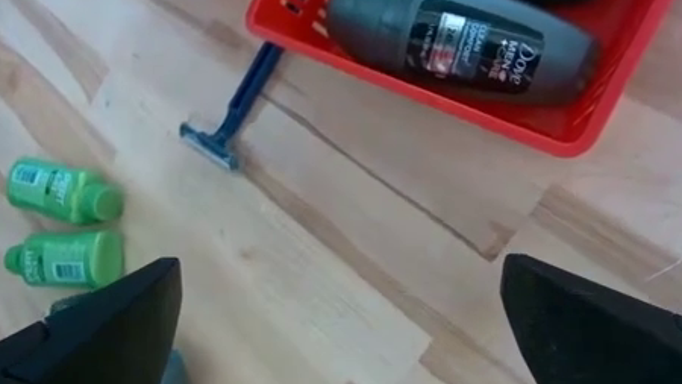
### Is the green bottle @ x=68, y=193 placed to the right of the hand? Reply YES or NO.
NO.

### Is your hand currently to the right of the black bottle @ x=435, y=29? Reply YES or NO.
NO.

### Gripper should avoid the black bottle @ x=435, y=29. Up or down in the image?
Down.

